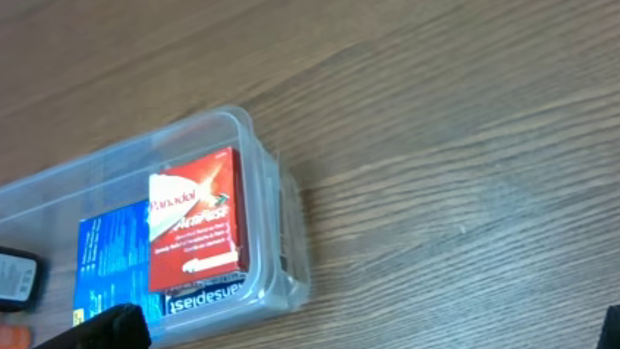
Input: In this picture, how far from the camera is the spot at pixel (267, 292)? Use cm. Reply in plain English.
Output: Estimated at 30.1 cm.
Input: In this picture, how far from the camera is the spot at pixel (339, 91)? Use cm. Reply in plain English.
Output: Estimated at 41.6 cm.
Input: In this picture, how far from the camera is the spot at pixel (598, 142)? Use cm. Reply in plain English.
Output: Estimated at 31.1 cm.
Input: In this picture, how far from the camera is the spot at pixel (377, 5)? Use cm. Reply in plain English.
Output: Estimated at 43.4 cm.
Input: In this picture, how far from the camera is the spot at pixel (156, 144)? Use cm. Reply in plain English.
Output: Estimated at 35.0 cm.
Input: In this picture, how far from the camera is the spot at pixel (371, 213)? Use cm. Reply in plain English.
Output: Estimated at 36.3 cm.
Input: distance from camera to the spot at pixel (125, 327)? Use cm. Reply in plain English.
Output: Looks like 9.5 cm.
Input: If I drew a straight line from the spot at pixel (125, 327) to the spot at pixel (371, 213), how long would it be? Use cm. Reply in plain English.
Output: I'd say 28.1 cm.
